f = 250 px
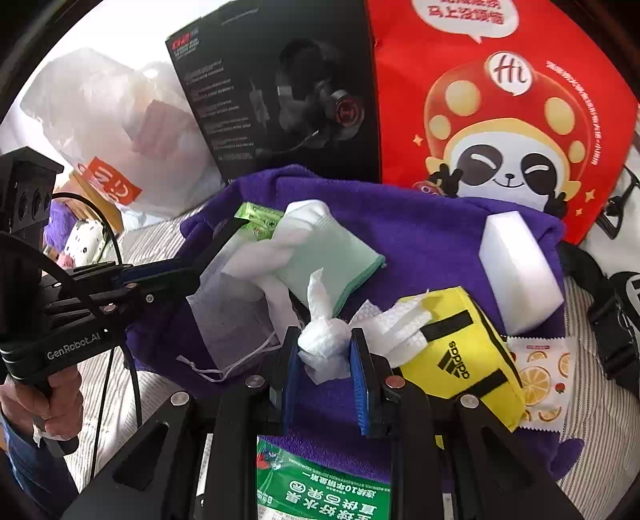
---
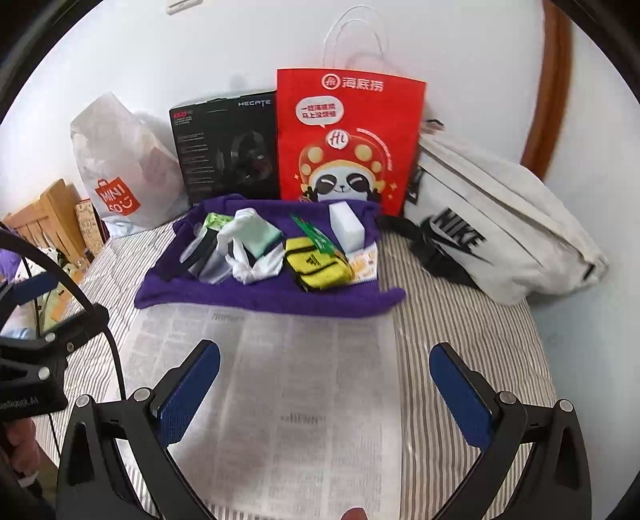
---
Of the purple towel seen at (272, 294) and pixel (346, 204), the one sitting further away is pixel (346, 204).
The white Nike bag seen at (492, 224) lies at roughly 29.4 centimeters from the camera.
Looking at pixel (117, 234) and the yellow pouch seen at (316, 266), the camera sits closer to the yellow pouch seen at (316, 266).
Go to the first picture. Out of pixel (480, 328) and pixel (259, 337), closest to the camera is pixel (480, 328).
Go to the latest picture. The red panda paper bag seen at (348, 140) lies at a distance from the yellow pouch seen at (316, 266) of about 21.0 centimeters.
